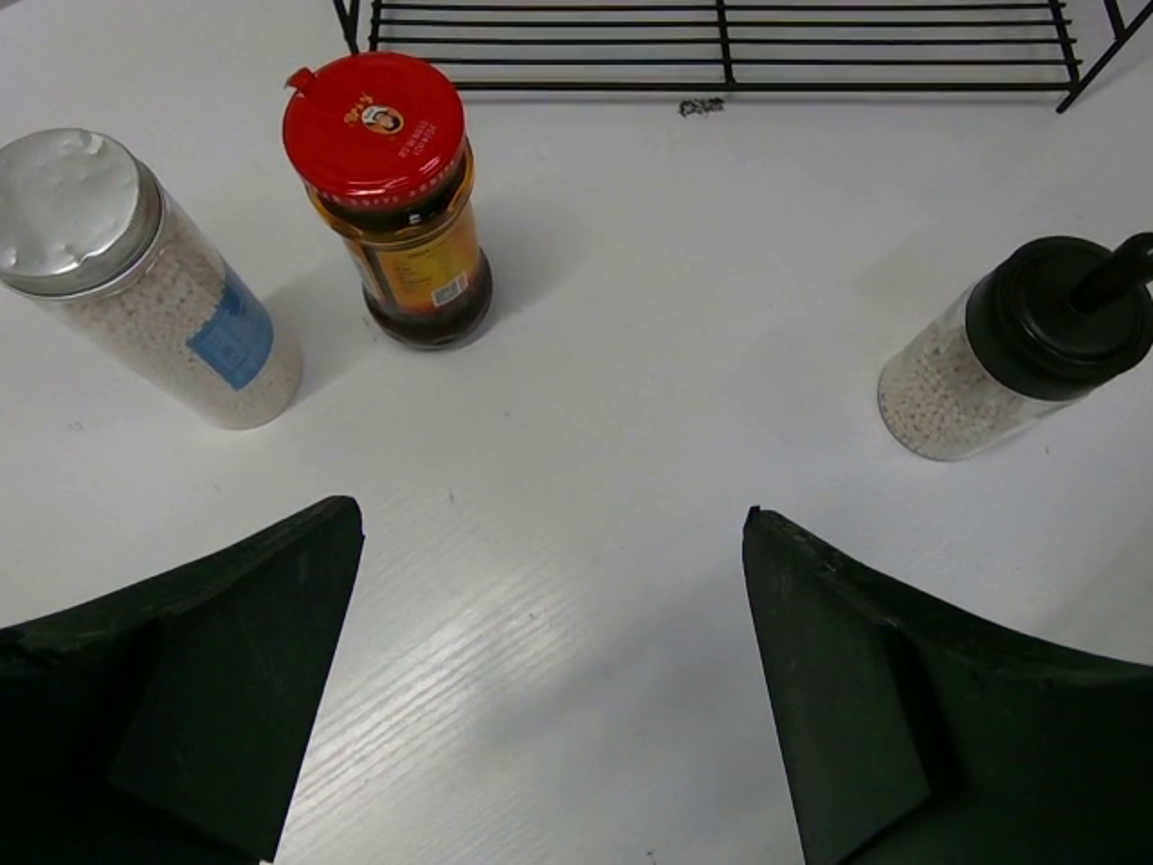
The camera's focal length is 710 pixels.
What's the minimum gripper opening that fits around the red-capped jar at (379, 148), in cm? Something like 5.8 cm.
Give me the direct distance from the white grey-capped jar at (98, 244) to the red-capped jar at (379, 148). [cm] I'd say 9.5 cm.
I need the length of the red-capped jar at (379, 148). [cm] It comes to about 13.5 cm.
